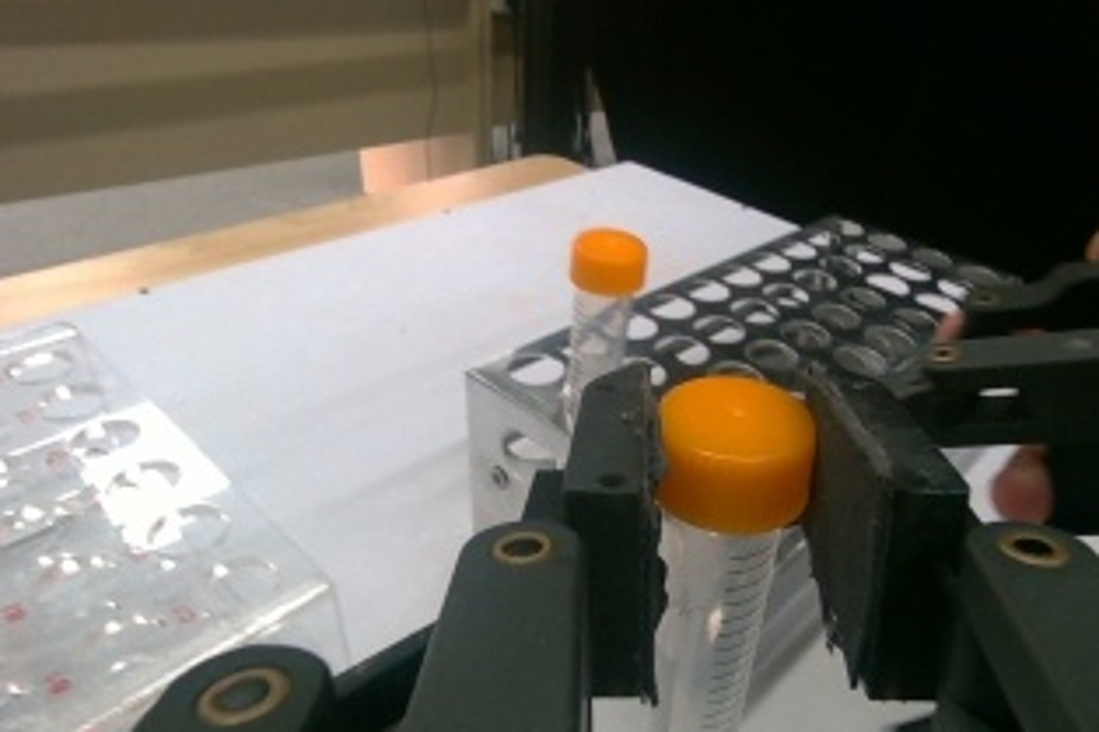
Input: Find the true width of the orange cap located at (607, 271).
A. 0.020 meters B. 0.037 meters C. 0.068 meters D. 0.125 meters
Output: A
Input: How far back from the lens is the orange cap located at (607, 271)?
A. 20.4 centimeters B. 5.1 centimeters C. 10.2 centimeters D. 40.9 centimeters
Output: A
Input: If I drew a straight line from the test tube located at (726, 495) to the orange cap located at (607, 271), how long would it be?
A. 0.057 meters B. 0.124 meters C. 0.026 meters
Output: B
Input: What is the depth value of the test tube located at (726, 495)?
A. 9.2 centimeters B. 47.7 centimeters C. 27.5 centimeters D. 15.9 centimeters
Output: A
